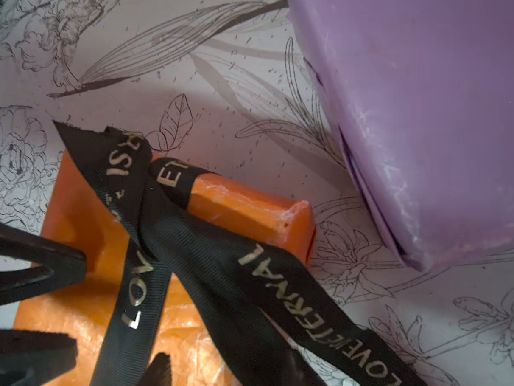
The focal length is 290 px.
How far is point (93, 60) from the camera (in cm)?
26.4
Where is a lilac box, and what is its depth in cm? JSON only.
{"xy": [474, 61], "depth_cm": 9.1}
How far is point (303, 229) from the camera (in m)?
0.120
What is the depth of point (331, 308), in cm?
11.1
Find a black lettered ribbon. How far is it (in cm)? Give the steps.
Location: (242, 277)
Endpoints: (221, 356), (305, 267)
Apparent size = sqrt((305 - 221)^2 + (356 - 267)^2) = 122 px
Real size: about 4.5 cm
Distance = focal length * real size / apparent size = 290 * 4.5 / 122 = 10.7 cm
